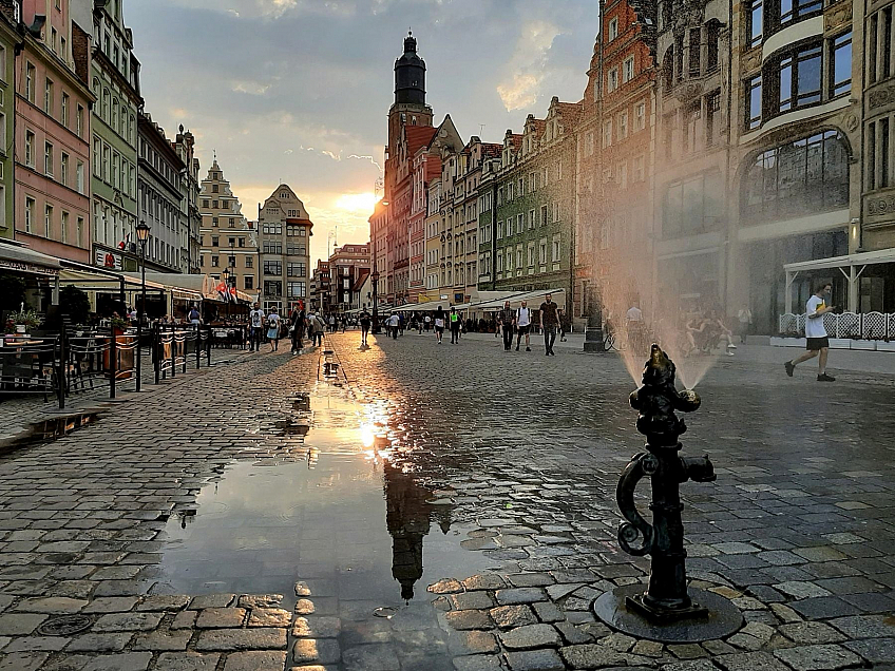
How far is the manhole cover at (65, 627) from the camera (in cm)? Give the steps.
Endpoints: (37, 629), (94, 622)
Real size: about 23.3 cm
Size in pixels = sqrt((94 - 37)^2 + (629 - 622)^2) = 57 px
Focal length: about 750 px
Depth = focal length * real size / size in pixels = 750 * 23.3 / 57 = 306.6 cm
